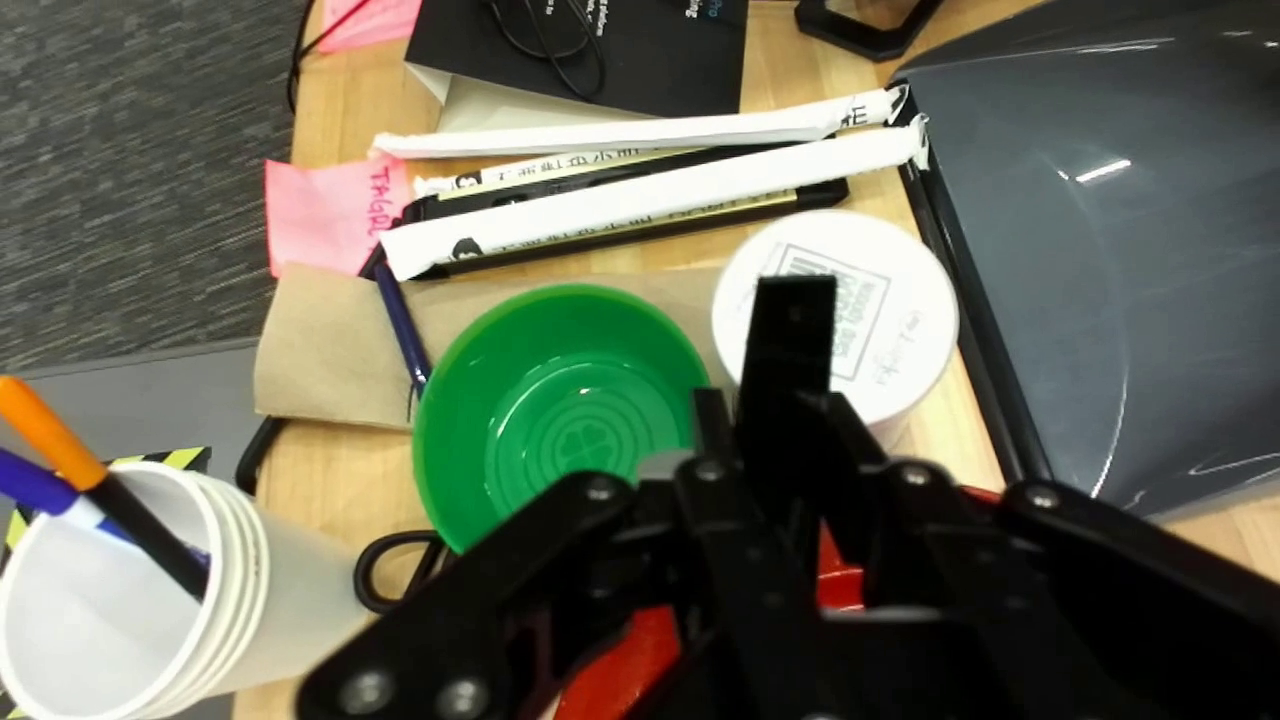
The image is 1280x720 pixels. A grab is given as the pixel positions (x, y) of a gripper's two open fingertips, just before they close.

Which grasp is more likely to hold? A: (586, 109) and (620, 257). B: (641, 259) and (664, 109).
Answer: B

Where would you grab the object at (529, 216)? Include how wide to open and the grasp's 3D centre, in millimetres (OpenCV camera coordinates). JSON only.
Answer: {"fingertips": [[632, 113], [651, 245]], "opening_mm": 76, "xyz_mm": [1, -89, 358]}

